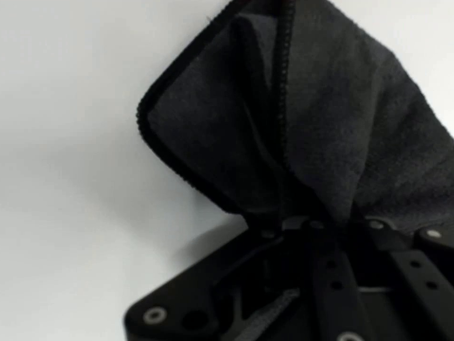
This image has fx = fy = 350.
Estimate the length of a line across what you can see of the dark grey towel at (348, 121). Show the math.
Actual size ≈ 9.2 cm
Edge pixels: (263, 217), (400, 64)
Size in pixels = √((400 − 263)² + (217 − 64)²) = 205 px
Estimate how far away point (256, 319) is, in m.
0.11
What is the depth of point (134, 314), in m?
0.08
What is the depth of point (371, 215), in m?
0.15
